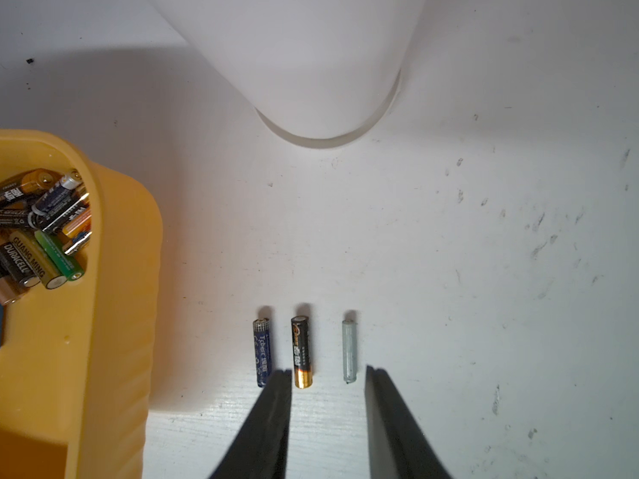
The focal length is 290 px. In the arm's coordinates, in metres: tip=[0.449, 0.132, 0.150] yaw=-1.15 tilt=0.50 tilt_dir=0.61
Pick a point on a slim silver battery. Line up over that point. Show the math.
Slim silver battery: at (348, 326)
Where the gripper would land: (342, 294)
Offset right in the picture: about 0.005 m
Offset up in the picture: about -0.022 m
Picture right, in the arm's axes = (cos(yaw), sin(yaw)) = (cos(-1.15), sin(-1.15)) = (0.408, -0.913)
Picture up, in the arm's axes = (-sin(yaw), cos(yaw)) = (0.913, 0.408)
Move = offset right * picture right + offset up * picture up = 0.005 * (0.408, -0.913) + (-0.022) * (0.913, 0.408) = (-0.018, -0.014) m
Goal = tip + move = (0.449, 0.132) + (-0.018, -0.014) = (0.431, 0.118) m
Distance to move = sqrt((-0.018)^2 + (-0.014)^2) = 0.023 m
Already lined up (within 0.02 m)? 0.023 >= 0.02, so no
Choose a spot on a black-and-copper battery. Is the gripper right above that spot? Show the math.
Black-and-copper battery: at (300, 330)
Where the gripper would land: (342, 294)
Offset right in the picture: about -0.032 m
Offset up in the picture: about -0.025 m
Picture right, in the arm's axes = (cos(yaw), sin(yaw)) = (cos(-1.15), sin(-1.15)) = (0.408, -0.913)
Picture up, in the arm's axes = (-sin(yaw), cos(yaw)) = (0.913, 0.408)
Move = offset right * picture right + offset up * picture up = -0.032 * (0.408, -0.913) + (-0.025) * (0.913, 0.408) = (-0.036, 0.019) m
Goal = tip + move = (0.449, 0.132) + (-0.036, 0.019) = (0.413, 0.151) m
Distance to move = sqrt((-0.036)^2 + 0.019^2) = 0.041 m
Lined up (within 0.02 m)? 0.041 >= 0.02, so no
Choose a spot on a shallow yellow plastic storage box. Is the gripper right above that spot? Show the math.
Shallow yellow plastic storage box: at (37, 410)
Where the gripper would land: (342, 294)
Offset right in the picture: about -0.261 m
Offset up in the picture: about -0.100 m
Picture right, in the arm's axes = (cos(yaw), sin(yaw)) = (cos(-1.15), sin(-1.15)) = (0.408, -0.913)
Picture up, in the arm's axes = (-sin(yaw), cos(yaw)) = (0.913, 0.408)
Move = offset right * picture right + offset up * picture up = -0.261 * (0.408, -0.913) + (-0.100) * (0.913, 0.408) = (-0.198, 0.197) m
Goal = tip + move = (0.449, 0.132) + (-0.198, 0.197) = (0.251, 0.329) m
Distance to move = sqrt((-0.198)^2 + 0.197^2) = 0.279 m
Lined up (within 0.02 m)? 0.279 >= 0.02, so no
